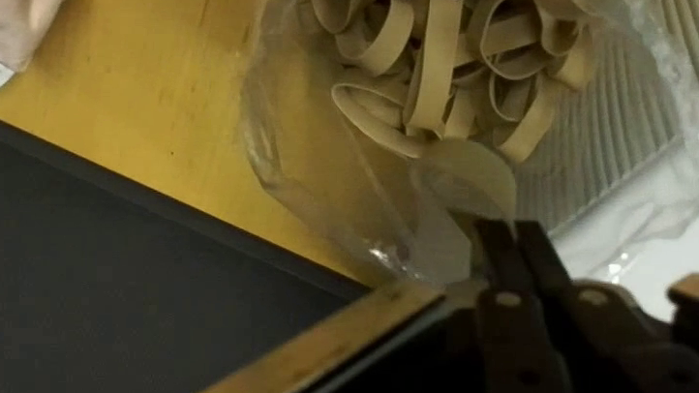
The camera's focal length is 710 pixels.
Query: distance from camera to pixel (103,327)? Report lengths in cm. No need to be exact.
Result: Around 57 cm
Query: In this picture, how far from the camera is pixel (266,91)? Report lengths in cm. No need to be exact.
Result: Around 20 cm
Query: Where along the depth axis is pixel (54,149), counting from the camera? Report lengths in cm. No need to be exact.
Result: Around 60 cm
Query: Who is nearer to the camera, pixel (655,356) or pixel (543,0)?
Result: Pixel (655,356)
Query: Next: pixel (35,352) or pixel (539,150), which is closer to the camera?
Result: Pixel (539,150)
Query: How far are pixel (655,356) and pixel (539,150) from each other? Report lengths in cm. No need to be exact.
Result: Around 21 cm
